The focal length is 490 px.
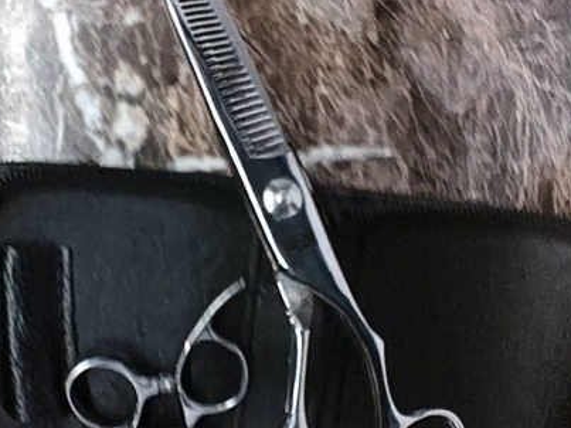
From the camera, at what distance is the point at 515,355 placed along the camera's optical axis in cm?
13.3

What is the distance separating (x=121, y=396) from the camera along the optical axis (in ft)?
0.439

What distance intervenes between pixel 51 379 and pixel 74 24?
10.7 centimetres

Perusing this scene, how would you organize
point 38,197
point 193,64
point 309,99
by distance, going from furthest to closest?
point 309,99 → point 38,197 → point 193,64

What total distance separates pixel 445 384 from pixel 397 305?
1.19 inches

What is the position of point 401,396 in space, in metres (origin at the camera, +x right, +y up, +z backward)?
(0.038, -0.057, -0.143)

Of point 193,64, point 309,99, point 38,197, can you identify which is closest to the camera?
point 193,64

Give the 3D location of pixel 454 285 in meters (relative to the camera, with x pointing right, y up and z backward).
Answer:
(0.050, -0.020, -0.137)

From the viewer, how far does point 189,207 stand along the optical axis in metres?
0.135

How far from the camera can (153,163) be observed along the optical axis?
0.458 feet

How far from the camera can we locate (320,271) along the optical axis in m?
0.101

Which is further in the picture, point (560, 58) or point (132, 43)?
point (560, 58)

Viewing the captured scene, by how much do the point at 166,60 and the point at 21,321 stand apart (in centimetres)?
8.8

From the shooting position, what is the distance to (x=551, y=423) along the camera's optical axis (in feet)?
0.421

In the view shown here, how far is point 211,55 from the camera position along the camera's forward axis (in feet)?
0.317

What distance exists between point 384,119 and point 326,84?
0.022 m

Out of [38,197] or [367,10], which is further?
[367,10]

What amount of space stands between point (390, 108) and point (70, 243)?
0.107 metres

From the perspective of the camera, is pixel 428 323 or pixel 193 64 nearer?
pixel 193 64

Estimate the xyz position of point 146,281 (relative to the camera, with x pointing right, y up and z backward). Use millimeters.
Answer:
(-40, -19, -134)

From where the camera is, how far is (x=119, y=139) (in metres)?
0.137

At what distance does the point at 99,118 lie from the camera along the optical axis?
0.135 metres

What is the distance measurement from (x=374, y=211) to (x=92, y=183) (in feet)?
0.266
